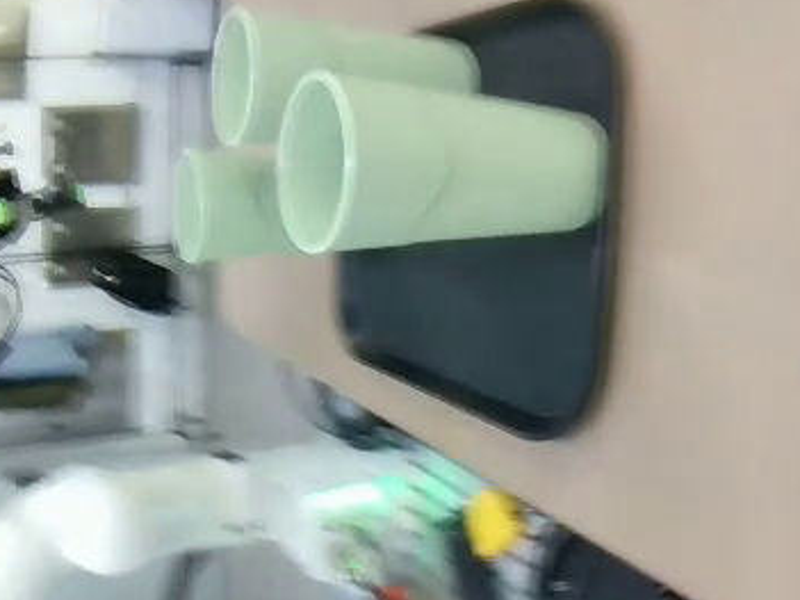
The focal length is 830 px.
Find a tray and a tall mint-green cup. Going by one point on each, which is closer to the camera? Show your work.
Tray: pixel (495, 322), depth ≈ 52.3 cm
Tall mint-green cup: pixel (384, 163), depth ≈ 34.9 cm
Comparison: 34.9 < 52.3
Closer: tall mint-green cup
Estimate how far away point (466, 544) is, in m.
0.83
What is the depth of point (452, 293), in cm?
56.9
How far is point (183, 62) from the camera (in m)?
3.99
